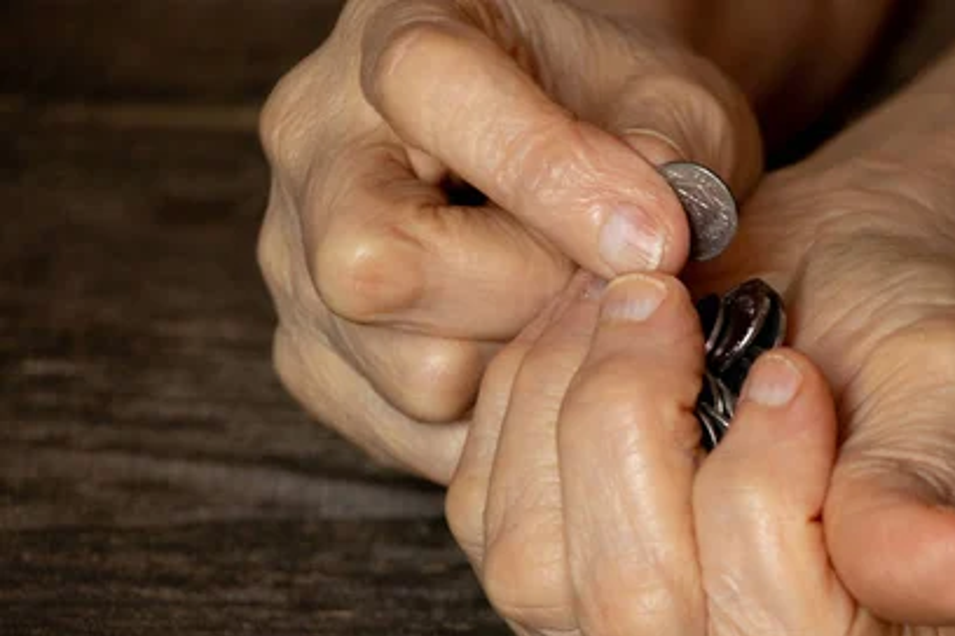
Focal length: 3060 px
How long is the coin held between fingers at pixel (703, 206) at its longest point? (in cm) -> Probably 1.7 cm.
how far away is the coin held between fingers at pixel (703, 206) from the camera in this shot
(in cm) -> 52.6 cm or so.
